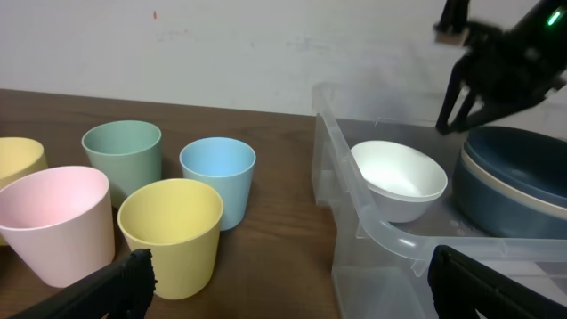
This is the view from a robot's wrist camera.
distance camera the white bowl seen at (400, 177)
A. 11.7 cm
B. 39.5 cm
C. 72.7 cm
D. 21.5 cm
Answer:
B. 39.5 cm
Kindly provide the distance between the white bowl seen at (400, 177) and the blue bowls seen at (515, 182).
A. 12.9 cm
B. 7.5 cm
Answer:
A. 12.9 cm
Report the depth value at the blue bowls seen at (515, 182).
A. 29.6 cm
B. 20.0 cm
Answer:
A. 29.6 cm
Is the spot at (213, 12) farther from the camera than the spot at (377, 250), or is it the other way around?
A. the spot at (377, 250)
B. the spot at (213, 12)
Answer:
B. the spot at (213, 12)
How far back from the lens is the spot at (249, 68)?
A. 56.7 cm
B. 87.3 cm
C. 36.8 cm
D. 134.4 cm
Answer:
A. 56.7 cm
